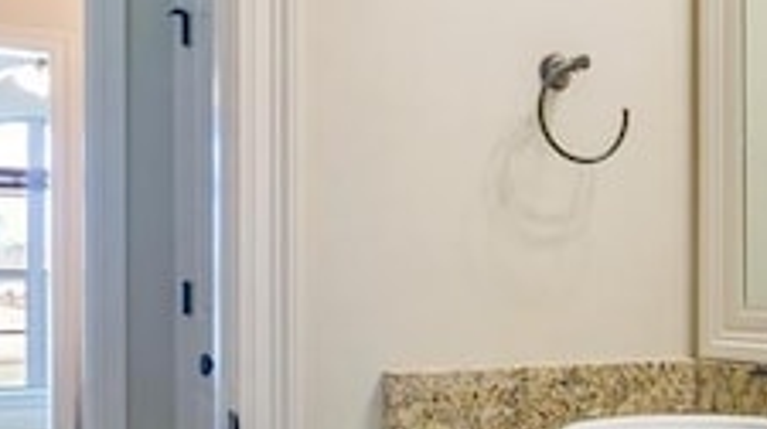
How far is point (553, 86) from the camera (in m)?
1.489
